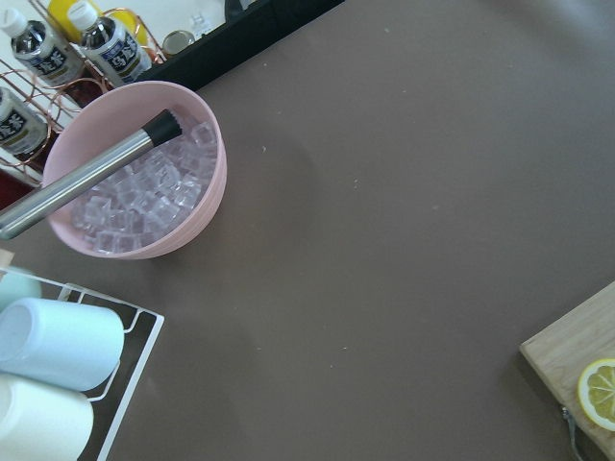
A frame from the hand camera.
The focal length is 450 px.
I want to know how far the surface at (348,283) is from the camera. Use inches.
The depth is 18.7 inches.
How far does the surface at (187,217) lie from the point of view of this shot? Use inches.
Approximately 17.5 inches.
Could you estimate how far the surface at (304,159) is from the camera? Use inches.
Roughly 21.0 inches.
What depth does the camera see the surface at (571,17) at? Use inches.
20.7 inches, roughly.
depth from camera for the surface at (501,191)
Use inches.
It's about 18.8 inches away.
